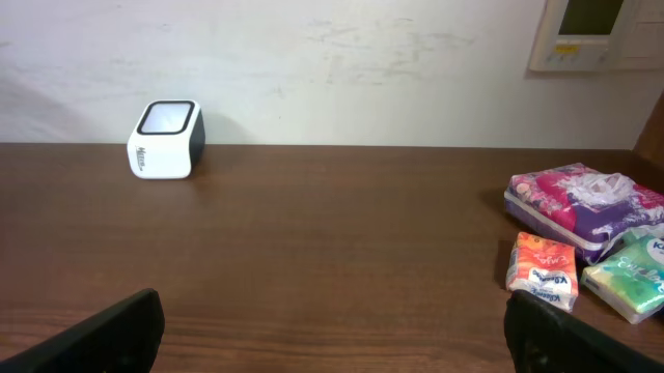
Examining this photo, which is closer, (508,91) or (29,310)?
(29,310)

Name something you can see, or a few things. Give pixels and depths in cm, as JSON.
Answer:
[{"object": "scanner", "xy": [166, 140], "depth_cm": 49.3}, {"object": "panel", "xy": [591, 29], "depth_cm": 54.9}]

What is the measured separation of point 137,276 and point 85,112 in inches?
16.91

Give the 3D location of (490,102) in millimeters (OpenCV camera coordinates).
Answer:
(291, -150, 604)

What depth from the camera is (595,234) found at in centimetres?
33.8

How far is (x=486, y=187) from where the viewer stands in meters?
0.513

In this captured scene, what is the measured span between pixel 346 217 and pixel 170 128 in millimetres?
304

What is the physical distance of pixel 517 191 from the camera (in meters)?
0.420

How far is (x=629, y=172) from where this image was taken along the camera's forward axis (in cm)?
56.3

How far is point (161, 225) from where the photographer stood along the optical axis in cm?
41.6

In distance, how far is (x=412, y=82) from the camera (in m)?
0.587

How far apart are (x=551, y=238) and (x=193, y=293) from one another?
0.390 metres

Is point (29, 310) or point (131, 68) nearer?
point (29, 310)

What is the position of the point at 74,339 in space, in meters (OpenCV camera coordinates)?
(-0.050, 0.030, 0.066)

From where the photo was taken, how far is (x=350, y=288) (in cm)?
33.3

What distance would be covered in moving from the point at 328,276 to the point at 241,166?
285 millimetres

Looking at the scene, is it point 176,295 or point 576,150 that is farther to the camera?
point 576,150

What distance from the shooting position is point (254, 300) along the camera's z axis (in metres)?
0.317
